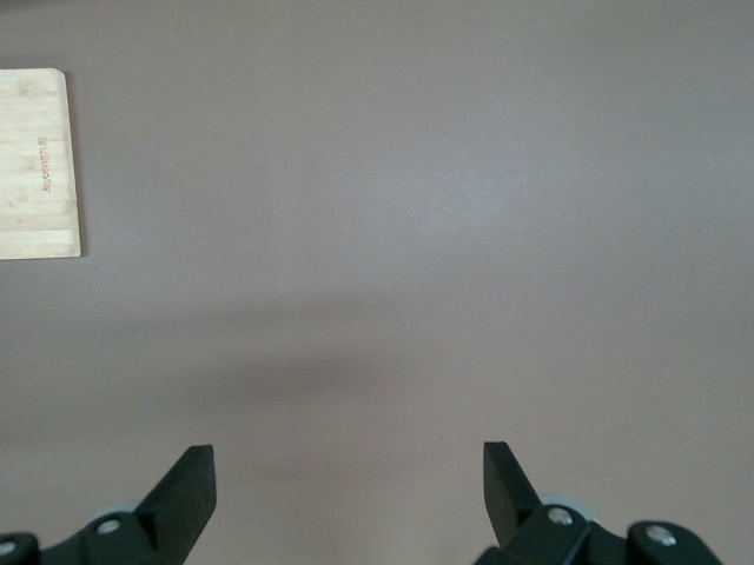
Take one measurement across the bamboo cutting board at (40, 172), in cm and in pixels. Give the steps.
True span: about 24.0 cm
Edges: (40, 70), (40, 257)
Apparent span = 257 - 70 = 187 px
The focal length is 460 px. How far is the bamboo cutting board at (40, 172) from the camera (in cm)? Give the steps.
Depth = focal length * true span / apparent span = 460 * 24.0 / 187 = 59.0 cm
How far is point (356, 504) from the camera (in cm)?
64.0
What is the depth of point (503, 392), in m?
0.623
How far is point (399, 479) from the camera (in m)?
0.636
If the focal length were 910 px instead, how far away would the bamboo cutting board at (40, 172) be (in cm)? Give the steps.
Depth = focal length * true span / apparent span = 910 * 24.0 / 187 = 116.8 cm
